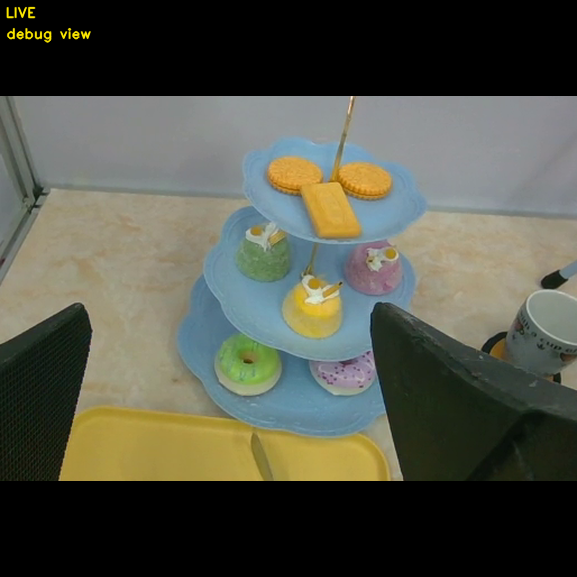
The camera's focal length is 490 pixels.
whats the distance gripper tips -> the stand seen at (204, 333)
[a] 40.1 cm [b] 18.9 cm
[a]
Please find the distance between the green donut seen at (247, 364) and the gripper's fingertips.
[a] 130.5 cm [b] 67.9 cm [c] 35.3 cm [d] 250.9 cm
[c]
